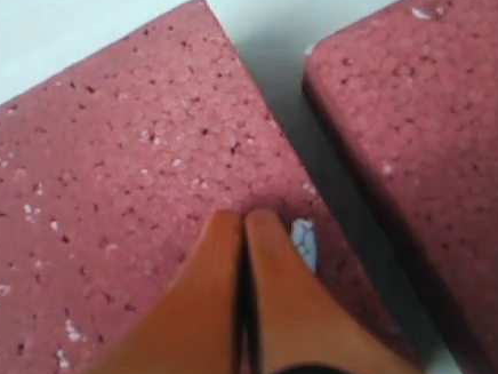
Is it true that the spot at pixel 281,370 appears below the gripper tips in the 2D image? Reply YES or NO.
YES

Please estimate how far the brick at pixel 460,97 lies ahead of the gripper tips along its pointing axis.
around 2.6 centimetres

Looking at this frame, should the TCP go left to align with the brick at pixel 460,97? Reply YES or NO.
NO

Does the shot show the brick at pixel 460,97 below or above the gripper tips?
above

